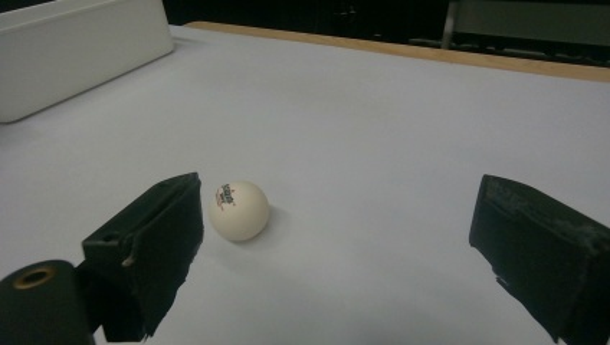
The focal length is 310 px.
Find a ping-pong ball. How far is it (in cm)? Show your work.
Pixel: (238, 207)
Edges: (210, 218), (268, 203)
Size in the image = √((268 − 210)² + (218 − 203)²) = 60 px
True size ≈ 3.7 cm
Distance from the camera = focal length × true size ÷ size in the image = 310 × 3.7 ÷ 60 = 19.1 cm
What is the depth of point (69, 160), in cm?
30.7
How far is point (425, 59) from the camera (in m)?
0.423
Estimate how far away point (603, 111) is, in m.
0.297
